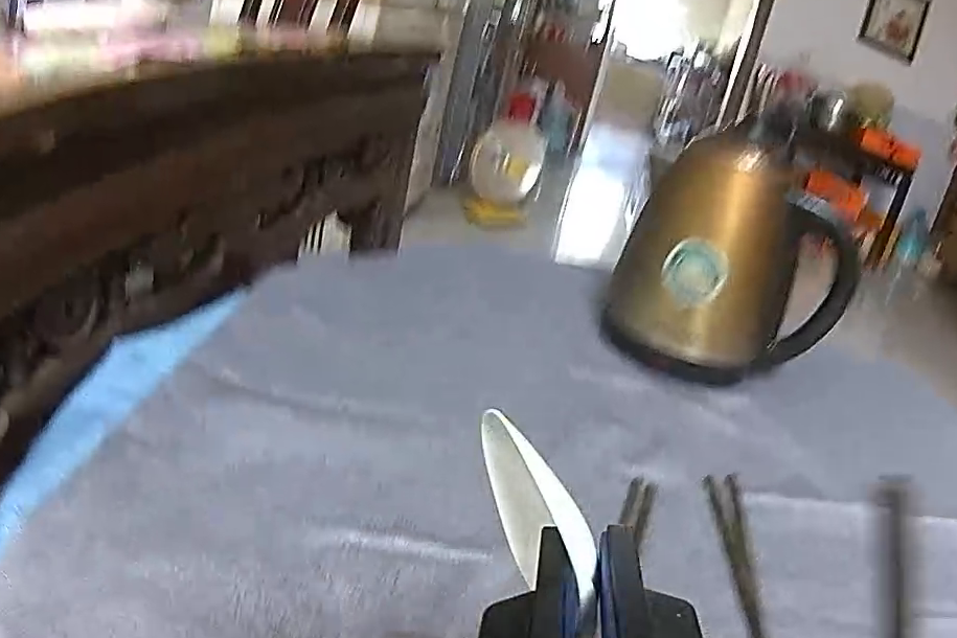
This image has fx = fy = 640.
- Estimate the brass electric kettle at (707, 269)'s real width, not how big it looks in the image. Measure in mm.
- Probably around 235 millimetres.
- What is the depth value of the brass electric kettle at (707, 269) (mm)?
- That's 528 millimetres.
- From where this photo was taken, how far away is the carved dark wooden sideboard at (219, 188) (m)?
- About 0.457 metres.
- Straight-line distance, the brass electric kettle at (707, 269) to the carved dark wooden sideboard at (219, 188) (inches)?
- approx 16.5 inches
